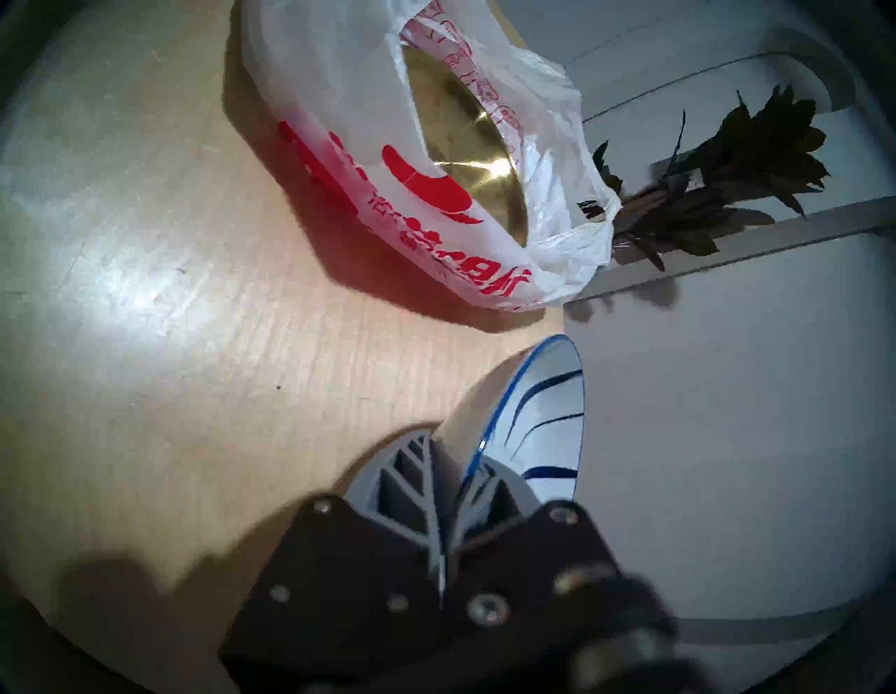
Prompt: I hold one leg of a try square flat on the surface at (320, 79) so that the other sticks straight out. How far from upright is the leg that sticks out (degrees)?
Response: 86 deg

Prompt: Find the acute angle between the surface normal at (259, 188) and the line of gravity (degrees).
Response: 0 deg

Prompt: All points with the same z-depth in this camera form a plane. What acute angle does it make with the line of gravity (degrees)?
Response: 39 deg

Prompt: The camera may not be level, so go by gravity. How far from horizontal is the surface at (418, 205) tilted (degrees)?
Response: 85 deg

